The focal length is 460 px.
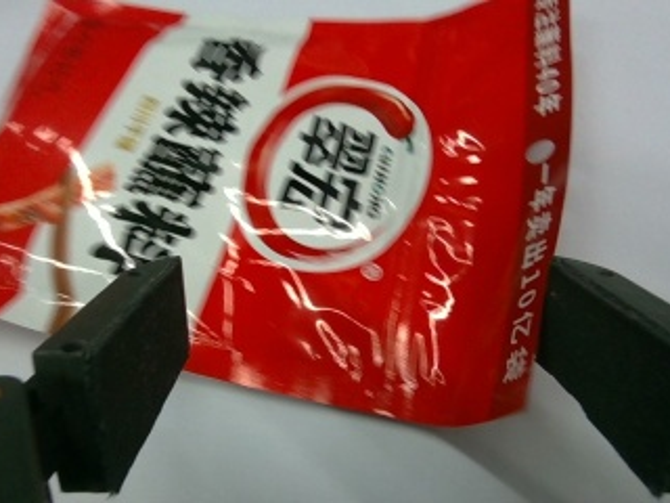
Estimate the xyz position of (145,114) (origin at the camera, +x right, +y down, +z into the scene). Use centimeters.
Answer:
(-6.9, -5.0, 16.4)

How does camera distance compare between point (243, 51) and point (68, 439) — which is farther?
point (243, 51)

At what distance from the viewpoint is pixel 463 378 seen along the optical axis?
0.112m

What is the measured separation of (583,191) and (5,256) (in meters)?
0.181

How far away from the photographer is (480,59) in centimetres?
16.4

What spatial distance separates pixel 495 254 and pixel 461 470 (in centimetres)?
5.6

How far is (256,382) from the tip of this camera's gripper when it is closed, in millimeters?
40

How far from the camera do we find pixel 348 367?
11.9 centimetres

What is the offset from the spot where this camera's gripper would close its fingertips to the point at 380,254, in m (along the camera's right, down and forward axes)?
(0.007, -0.005, 0.022)

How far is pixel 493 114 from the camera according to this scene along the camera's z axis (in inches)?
5.95

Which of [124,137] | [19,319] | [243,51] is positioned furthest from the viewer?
[243,51]

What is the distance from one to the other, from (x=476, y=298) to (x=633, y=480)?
52 mm

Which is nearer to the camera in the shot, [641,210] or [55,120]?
[641,210]

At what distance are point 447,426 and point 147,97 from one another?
0.494 ft

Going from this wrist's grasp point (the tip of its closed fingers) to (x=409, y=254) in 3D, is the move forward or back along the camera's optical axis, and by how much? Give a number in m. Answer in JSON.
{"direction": "forward", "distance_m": 0.021}

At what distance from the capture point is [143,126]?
6.35 inches

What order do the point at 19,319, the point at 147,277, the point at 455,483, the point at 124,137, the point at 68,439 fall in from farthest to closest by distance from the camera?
the point at 124,137
the point at 19,319
the point at 455,483
the point at 147,277
the point at 68,439

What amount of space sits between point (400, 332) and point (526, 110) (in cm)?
8.4

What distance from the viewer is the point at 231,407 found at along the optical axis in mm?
120

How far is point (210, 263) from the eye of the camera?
139 mm

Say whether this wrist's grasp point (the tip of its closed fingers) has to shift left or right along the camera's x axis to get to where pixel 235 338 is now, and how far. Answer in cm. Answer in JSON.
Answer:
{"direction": "left", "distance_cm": 3.4}

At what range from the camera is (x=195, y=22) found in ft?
0.656

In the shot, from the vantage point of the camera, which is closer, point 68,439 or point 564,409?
point 68,439

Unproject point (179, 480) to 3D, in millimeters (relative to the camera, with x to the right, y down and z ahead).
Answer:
(-39, 57, 112)

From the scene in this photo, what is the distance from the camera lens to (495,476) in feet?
0.348

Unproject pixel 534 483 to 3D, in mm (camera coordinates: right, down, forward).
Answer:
(46, 53, 105)
